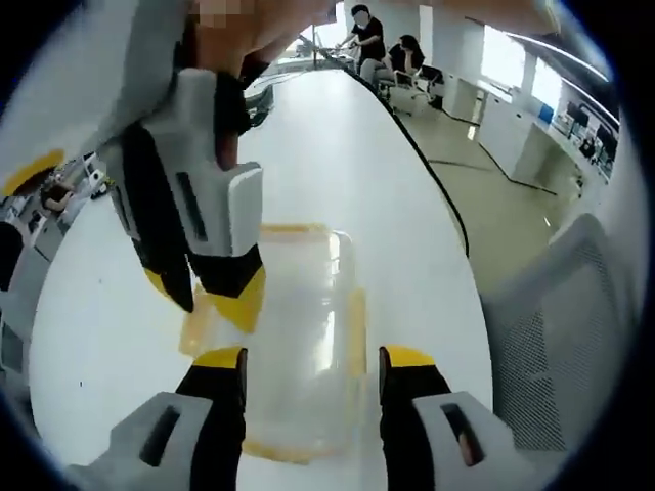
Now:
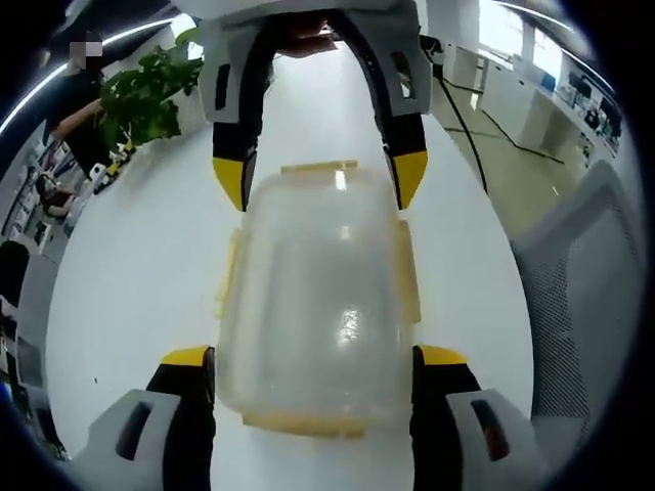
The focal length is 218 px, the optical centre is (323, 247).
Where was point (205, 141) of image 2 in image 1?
hidden
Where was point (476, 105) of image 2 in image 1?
[473, 138]
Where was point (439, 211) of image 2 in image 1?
[409, 265]
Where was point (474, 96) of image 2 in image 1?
[471, 129]
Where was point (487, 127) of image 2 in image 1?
[481, 160]
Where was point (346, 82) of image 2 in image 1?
[340, 118]
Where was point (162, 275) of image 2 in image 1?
[149, 299]
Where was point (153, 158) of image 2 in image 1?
hidden
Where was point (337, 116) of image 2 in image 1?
[325, 157]
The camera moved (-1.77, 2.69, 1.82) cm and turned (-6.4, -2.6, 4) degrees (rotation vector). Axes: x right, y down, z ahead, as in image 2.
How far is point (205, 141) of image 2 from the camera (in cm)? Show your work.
Same point in image 1: hidden, so can't triangulate
Estimated depth: about 38.2 cm
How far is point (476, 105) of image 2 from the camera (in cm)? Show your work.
Same point in image 1: (473, 138)
Lens distortion: too large to triangulate
Estimated depth: about 180.6 cm
